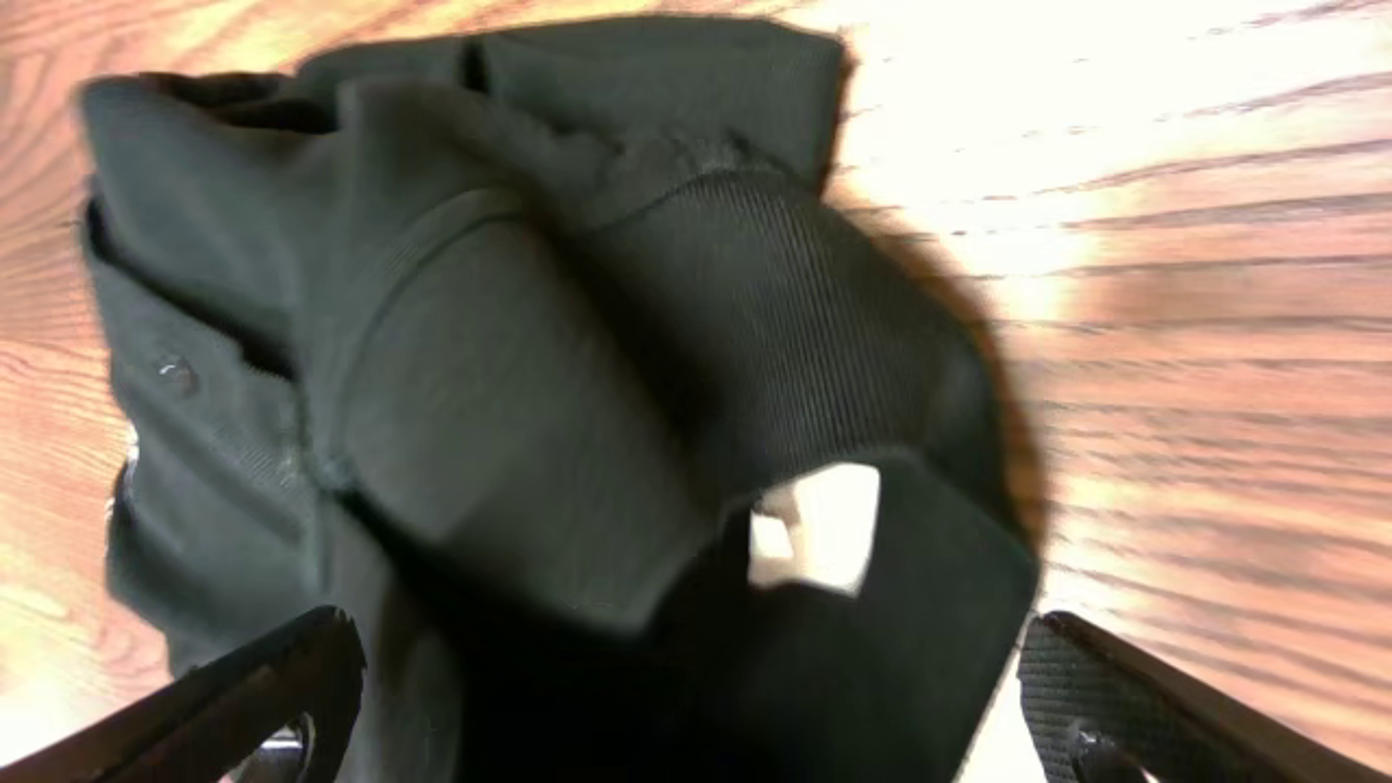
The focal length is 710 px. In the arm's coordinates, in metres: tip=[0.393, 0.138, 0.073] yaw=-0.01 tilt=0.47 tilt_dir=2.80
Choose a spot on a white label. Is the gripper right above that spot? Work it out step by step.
White label: pixel (816, 523)
Spot straight below the gripper: (836, 457)
Offset right in the picture ≈ -0.004 m
Offset up in the picture ≈ -0.018 m
Picture right, in the arm's axes = (cos(yaw), sin(yaw)) = (cos(-0.01), sin(-0.01)) = (1.000, -0.010)
Picture up, in the arm's axes = (-sin(yaw), cos(yaw)) = (0.010, 1.000)
Move = offset right × picture right + offset up × picture up = -0.004 × (1.000, -0.010) + (-0.018) × (0.010, 1.000) = (-0.004, -0.018) m
Goal = tip + move = (0.393, 0.138) + (-0.004, -0.018) = (0.389, 0.120) m
Length of the move = √((-0.004)² + (-0.018)²) = 0.018 m
Lined up (within 0.02 m)? 0.018 < 0.02, so yes
